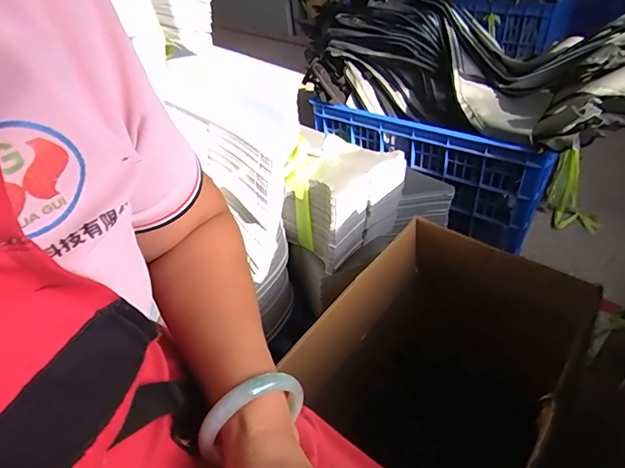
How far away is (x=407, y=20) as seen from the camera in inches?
53.52

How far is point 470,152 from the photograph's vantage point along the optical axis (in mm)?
1239

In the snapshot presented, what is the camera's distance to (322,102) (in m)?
1.439

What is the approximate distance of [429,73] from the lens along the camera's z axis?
1364 millimetres

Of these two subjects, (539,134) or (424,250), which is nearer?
(424,250)

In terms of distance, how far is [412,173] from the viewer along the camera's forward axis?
4.088ft

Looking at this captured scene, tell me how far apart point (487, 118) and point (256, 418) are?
1.173 m

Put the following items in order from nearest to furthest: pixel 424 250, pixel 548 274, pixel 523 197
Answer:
1. pixel 548 274
2. pixel 424 250
3. pixel 523 197

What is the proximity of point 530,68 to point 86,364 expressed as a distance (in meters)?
1.440

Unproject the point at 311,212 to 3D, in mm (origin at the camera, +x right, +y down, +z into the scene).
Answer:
(0, -51, 948)

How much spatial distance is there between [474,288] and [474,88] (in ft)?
2.309

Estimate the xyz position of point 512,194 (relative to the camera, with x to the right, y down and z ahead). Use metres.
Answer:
(0.622, -0.124, 1.249)

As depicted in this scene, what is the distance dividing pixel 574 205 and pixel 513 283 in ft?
3.187

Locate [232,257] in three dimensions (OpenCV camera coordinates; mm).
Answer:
(-65, 19, 341)

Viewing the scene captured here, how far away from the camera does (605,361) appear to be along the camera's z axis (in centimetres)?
101.9

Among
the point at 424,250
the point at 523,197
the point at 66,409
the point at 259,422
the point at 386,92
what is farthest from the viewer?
the point at 386,92

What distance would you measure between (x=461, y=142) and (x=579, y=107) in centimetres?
31.9

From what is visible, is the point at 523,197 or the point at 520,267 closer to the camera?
the point at 520,267

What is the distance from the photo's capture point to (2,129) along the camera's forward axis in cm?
14.7

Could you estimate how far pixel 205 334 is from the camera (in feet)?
0.957

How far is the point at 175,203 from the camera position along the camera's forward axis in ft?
0.985

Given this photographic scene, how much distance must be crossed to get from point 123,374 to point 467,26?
1.552m
